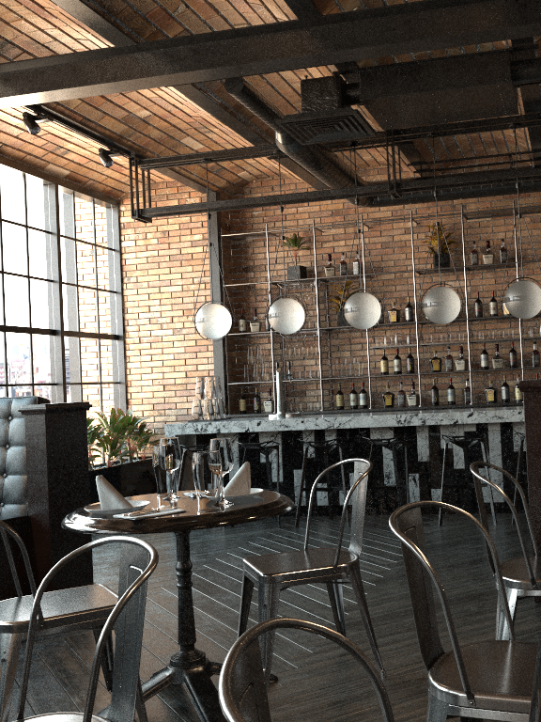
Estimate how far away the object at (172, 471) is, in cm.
334.8
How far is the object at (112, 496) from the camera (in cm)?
307.7
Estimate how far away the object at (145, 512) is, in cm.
295.8
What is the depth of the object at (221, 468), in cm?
310.3
